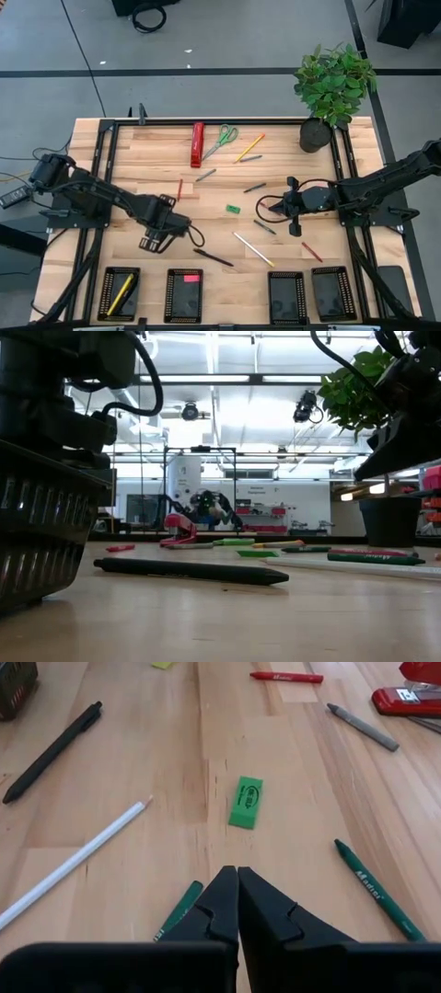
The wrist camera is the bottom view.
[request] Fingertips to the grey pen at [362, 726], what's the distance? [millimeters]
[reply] 276 mm
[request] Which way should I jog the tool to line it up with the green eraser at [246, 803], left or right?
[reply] Right
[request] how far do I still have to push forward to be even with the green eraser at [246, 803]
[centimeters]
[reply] 13.9 cm
